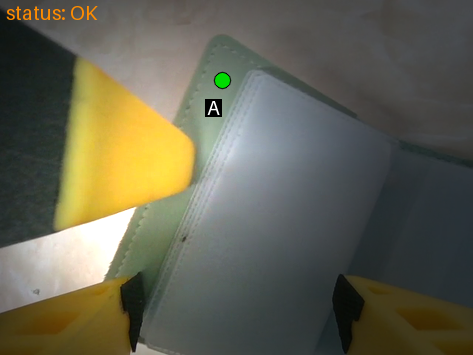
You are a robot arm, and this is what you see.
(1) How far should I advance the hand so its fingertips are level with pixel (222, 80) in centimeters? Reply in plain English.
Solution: The gripper's remaining advance to be level with pixel (222, 80) is 2.5 cm.
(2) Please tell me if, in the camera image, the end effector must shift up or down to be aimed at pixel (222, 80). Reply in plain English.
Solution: To face pixel (222, 80) head-on, the arm should shift in its camera frame up.
